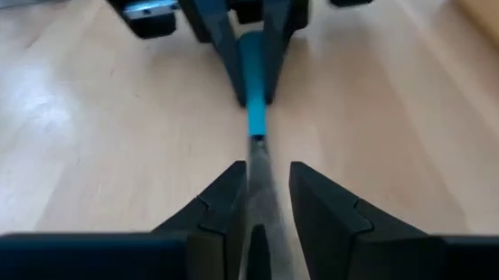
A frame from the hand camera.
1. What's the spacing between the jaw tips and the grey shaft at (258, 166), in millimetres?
About 35 millimetres
